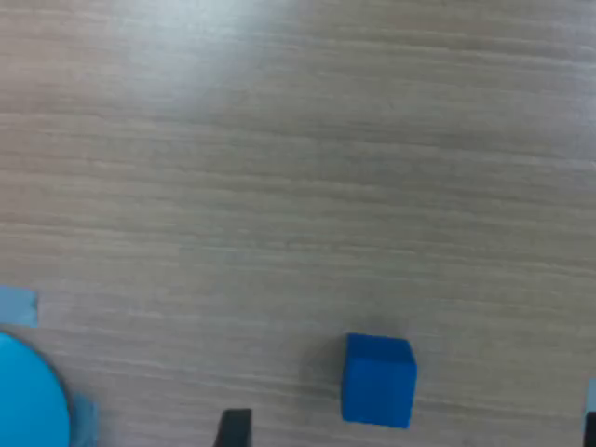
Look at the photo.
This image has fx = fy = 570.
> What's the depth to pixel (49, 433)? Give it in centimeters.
Maybe 24.1 cm.
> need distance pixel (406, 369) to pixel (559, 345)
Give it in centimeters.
About 7.0 cm.
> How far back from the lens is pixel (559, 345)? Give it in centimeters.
23.4 cm.
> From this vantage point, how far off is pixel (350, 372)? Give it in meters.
Close to 0.212 m.
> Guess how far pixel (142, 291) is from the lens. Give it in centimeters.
23.7 cm from the camera.
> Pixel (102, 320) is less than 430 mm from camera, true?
yes
